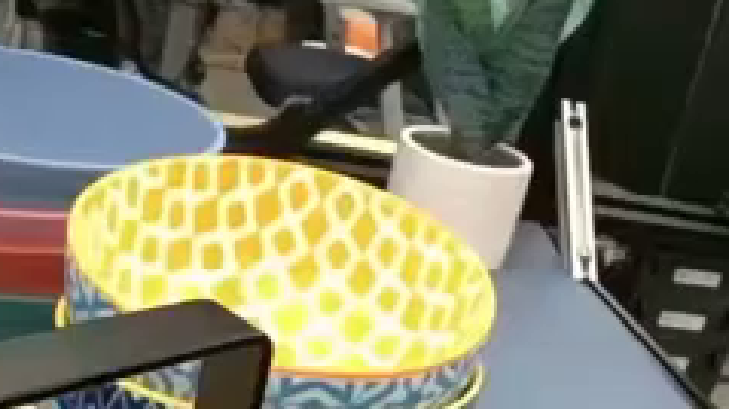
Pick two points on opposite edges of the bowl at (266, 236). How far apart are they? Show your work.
Actual size: about 11.4 cm
Edge pixels: (105, 180), (467, 376)
Size in pixels = sqrt((467 - 105)^2 + (376 - 180)^2) = 412 px
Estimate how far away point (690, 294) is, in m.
0.948
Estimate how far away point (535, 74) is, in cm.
67.4
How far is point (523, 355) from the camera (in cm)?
59.9
